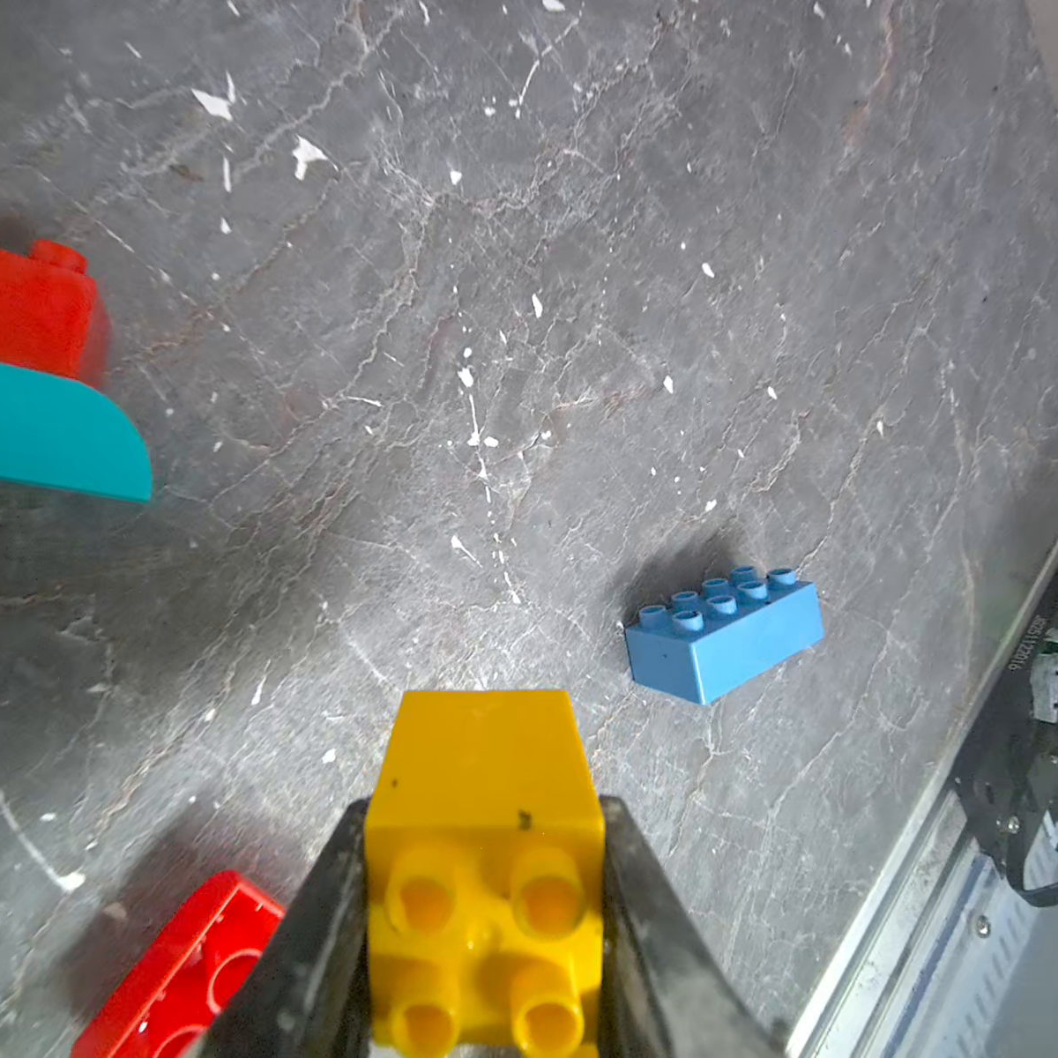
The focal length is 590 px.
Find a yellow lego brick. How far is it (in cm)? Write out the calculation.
Pixel: (485, 828)
Endpoints: (368, 874), (600, 874)
Span in pixels = 600 − 368 = 232 px
Real span ≈ 2.8 cm
Distance from the camera = focal length × real span ÷ span in pixels = 590 × 2.8 ÷ 232 = 7.1 cm
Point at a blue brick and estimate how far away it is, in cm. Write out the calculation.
Pixel: (726, 629)
Endpoints: (632, 675), (817, 594)
Span in pixels = √((817 − 632)² + (675 − 594)²) = 202 px
Real span ≈ 7.1 cm
Distance from the camera = focal length × real span ÷ span in pixels = 590 × 7.1 ÷ 202 = 20.7 cm
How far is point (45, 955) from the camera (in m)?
0.133
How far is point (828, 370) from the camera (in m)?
0.270
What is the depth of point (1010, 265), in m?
0.358
